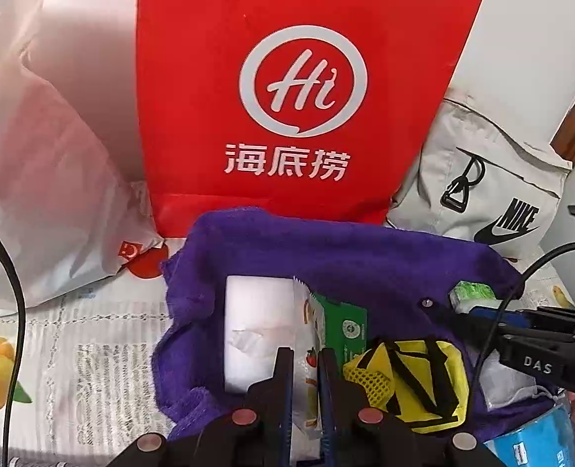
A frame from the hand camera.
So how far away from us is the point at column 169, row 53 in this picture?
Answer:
Roughly 6.3 inches.
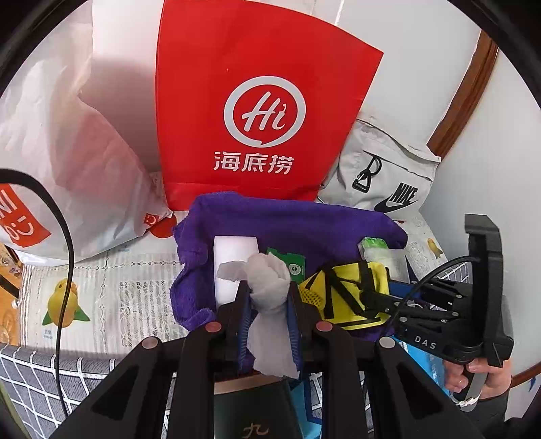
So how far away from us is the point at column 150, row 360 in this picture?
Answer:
Roughly 2.2 inches.
